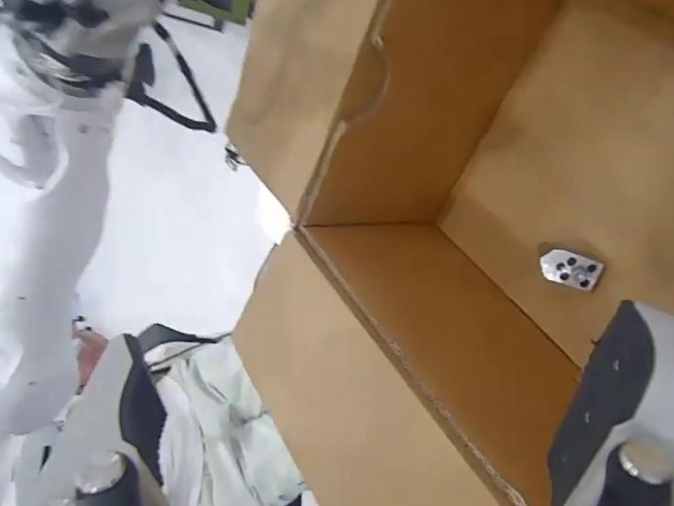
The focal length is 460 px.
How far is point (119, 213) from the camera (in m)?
2.98
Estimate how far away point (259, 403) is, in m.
0.95
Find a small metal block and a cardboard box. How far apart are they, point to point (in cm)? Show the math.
Small metal block: at (566, 268), depth ~ 33.5 cm
Cardboard box: at (485, 69), depth ~ 33.9 cm
Offset across the image ~ 16.1 cm
Depth offset = 33.9 - 33.5 = 0.4 cm
Straight-line distance = sqrt(offset across the image**2 + depth offset**2) = sqrt(16.1**2 + 0.4**2) = 16.1 cm
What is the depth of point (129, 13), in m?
0.25
